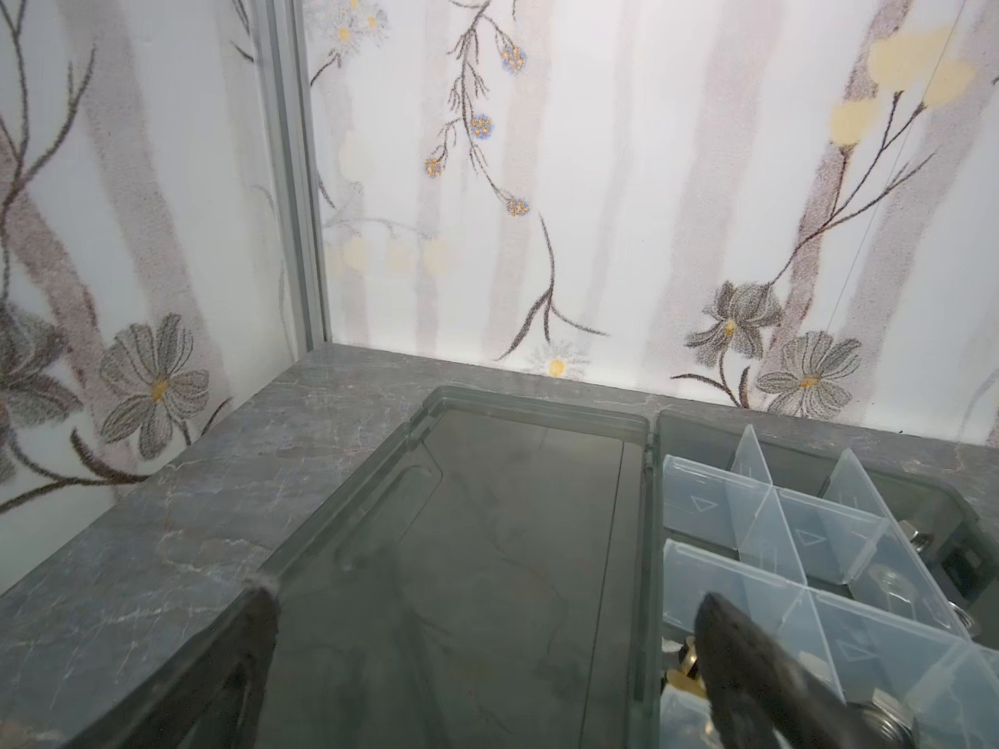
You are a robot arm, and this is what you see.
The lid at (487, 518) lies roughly 7.7in from the fingertips.
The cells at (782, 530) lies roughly 8.7in from the fingertips.
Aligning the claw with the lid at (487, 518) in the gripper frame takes 0.2in to the right and 5.0in down.
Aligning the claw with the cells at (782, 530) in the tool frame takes 6.6in to the right and 3.7in down.
